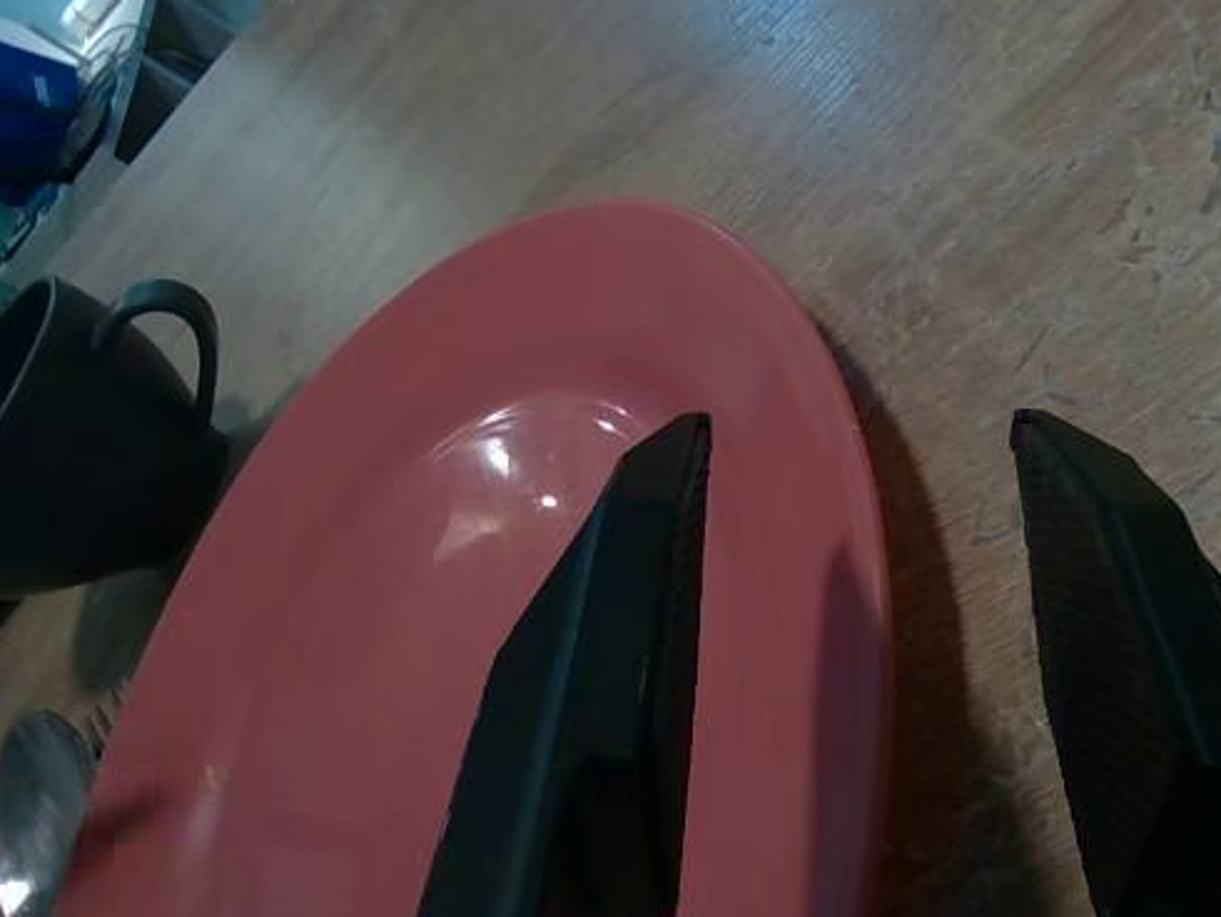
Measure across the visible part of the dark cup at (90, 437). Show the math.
Real span: about 7.7 cm
Opposite edges: (90, 297), (90, 579)
Span in pixels = 579 - 297 = 282 px
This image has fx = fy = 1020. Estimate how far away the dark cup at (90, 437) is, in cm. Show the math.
Distance = focal length * real span / span in pixels = 1020 * 7.7 / 282 = 27.9 cm
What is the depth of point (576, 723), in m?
0.07
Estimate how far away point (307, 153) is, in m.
0.40
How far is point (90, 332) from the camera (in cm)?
27.6
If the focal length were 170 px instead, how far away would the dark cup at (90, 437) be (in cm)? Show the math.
Distance = focal length * real span / span in pixels = 170 * 7.7 / 282 = 4.6 cm
